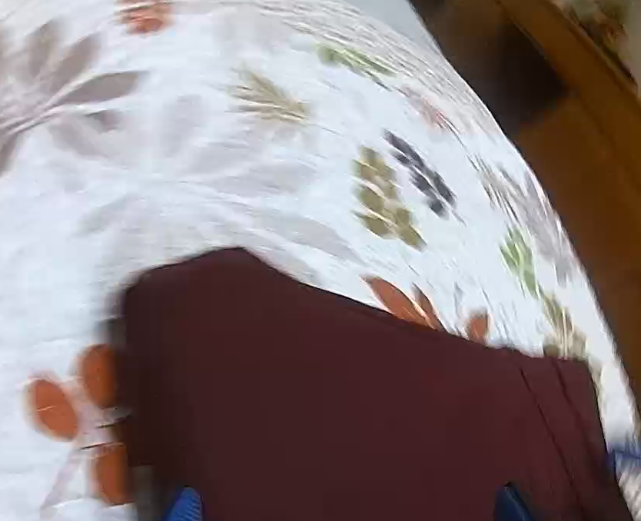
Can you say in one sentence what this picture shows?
It shows a dark reddish-brown cloth item lying on a white quilted cover with a leaf print, seen from above.
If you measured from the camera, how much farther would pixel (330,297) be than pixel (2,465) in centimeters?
8.3 cm
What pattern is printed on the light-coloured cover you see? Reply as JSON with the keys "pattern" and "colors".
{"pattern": "leaves and sprigs", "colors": ["orange", "green", "grey"]}
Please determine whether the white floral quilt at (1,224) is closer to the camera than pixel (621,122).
yep
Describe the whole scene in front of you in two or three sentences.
A dark maroon piece of cloth, which looks like a folded garment, lies on a white quilted cover printed with leaves. Blue tips, probably parts of my gripper, show at the bottom of the view. Brown wooden surfaces are visible past the edge of the cover at the upper right.
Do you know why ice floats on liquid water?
Ice floats because water expands as it freezes, making ice less dense than liquid water.
